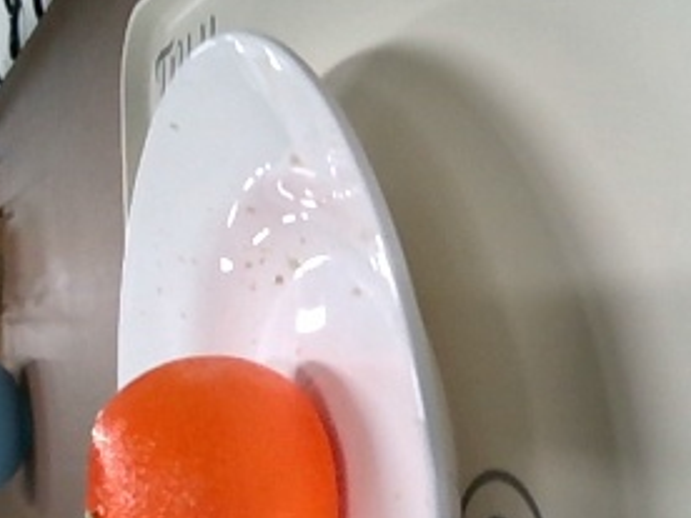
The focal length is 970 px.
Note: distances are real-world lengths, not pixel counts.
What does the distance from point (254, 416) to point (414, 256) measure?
5.6 centimetres

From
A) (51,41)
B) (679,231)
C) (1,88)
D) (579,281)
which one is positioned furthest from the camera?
(1,88)

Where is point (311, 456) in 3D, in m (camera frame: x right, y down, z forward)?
(-0.008, 0.049, 0.239)

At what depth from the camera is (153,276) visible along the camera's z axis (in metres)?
0.321

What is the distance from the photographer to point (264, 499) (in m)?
0.229

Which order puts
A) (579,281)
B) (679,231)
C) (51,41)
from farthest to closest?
(51,41), (579,281), (679,231)

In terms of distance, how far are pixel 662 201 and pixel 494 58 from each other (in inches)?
2.25

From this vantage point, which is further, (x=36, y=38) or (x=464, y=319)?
(x=36, y=38)

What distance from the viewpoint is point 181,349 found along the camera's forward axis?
12.64 inches

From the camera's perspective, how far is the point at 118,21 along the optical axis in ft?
1.607

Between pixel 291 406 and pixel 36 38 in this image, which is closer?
pixel 291 406

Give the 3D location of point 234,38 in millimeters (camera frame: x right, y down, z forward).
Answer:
(-26, -52, 236)

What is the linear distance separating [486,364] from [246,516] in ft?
0.233

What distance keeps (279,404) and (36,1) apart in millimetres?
559

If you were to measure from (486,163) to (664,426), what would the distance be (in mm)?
70

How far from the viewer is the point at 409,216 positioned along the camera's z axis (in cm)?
23.0

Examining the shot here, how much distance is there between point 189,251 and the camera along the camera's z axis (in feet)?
0.995

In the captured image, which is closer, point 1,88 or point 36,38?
point 36,38

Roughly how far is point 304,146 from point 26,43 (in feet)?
1.930

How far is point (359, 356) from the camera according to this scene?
0.236 metres

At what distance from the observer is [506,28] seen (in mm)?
193

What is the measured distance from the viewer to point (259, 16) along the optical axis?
31.7 cm

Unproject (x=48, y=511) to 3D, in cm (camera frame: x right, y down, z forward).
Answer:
(-22.8, 19.6, 75.3)
